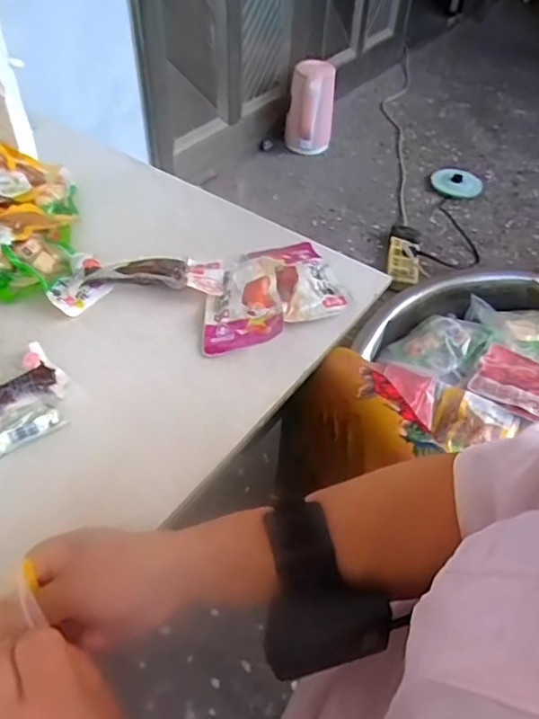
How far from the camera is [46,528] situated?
0.398 m

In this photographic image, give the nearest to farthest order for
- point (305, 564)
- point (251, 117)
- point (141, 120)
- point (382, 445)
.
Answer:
point (305, 564)
point (382, 445)
point (141, 120)
point (251, 117)

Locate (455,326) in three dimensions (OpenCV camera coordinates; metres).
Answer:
(0.337, -0.060, 0.976)

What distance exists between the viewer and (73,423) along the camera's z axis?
46.1cm

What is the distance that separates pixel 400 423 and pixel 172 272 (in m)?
0.280

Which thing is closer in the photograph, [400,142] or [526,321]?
[526,321]

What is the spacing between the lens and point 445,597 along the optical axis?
245 mm

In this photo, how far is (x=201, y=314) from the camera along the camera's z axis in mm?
562

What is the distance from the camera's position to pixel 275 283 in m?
0.580

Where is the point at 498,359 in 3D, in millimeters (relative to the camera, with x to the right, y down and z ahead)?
(392, -1, 921)

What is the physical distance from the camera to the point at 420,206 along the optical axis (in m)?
1.578

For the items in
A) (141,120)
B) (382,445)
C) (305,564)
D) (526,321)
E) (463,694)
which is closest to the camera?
(463,694)

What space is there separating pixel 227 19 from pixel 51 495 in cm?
142.2

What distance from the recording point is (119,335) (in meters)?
0.547

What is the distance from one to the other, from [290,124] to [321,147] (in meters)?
0.124

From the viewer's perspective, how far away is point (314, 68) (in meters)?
1.590

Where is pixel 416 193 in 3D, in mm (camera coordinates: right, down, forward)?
(445, -502, 1628)

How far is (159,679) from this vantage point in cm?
73.7

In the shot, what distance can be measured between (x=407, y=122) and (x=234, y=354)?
172.0cm

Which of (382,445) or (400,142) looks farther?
(400,142)

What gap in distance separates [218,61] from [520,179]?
1001mm

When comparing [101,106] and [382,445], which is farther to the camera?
[101,106]

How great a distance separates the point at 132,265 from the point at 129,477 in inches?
9.58
